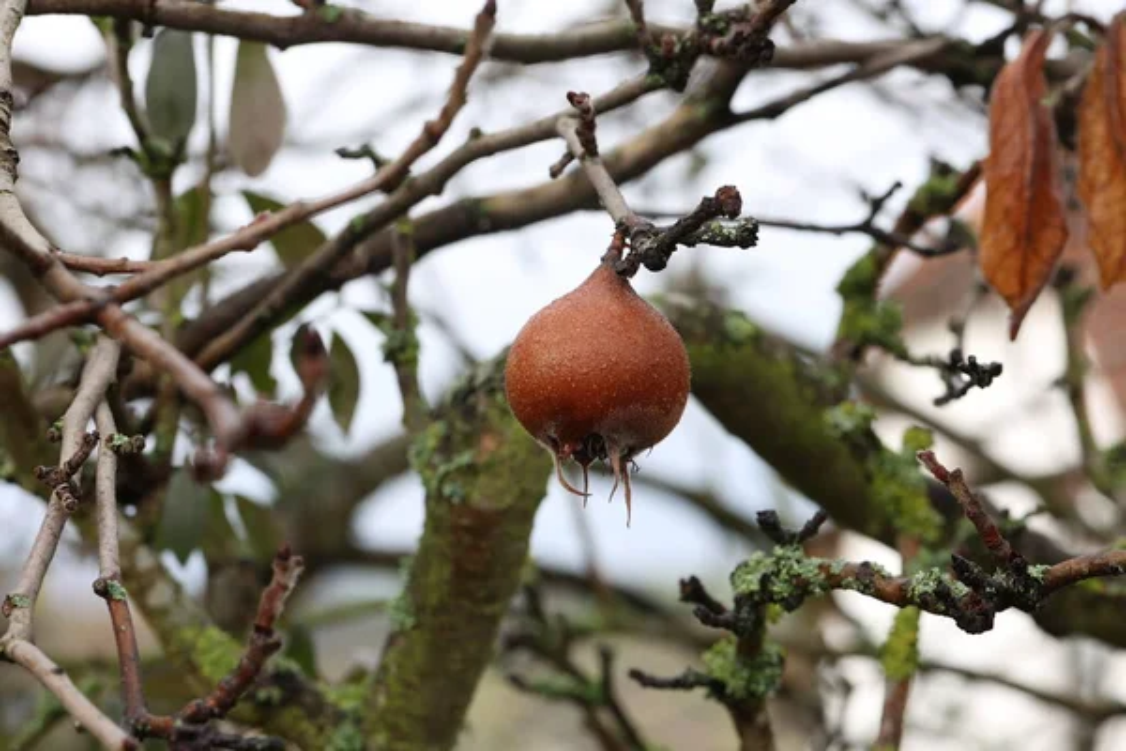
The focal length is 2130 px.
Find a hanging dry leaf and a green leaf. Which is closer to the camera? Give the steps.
Hanging dry leaf: at (1021, 184), depth ~ 61.8 cm
Green leaf: at (256, 109), depth ~ 69.2 cm
Comparison: 61.8 < 69.2
Closer to the camera: hanging dry leaf
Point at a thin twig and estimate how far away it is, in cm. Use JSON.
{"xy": [113, 573], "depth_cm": 42.8}
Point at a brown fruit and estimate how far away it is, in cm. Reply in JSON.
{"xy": [597, 376], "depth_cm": 43.7}
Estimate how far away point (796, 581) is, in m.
0.51
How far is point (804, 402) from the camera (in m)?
0.66
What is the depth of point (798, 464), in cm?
67.0
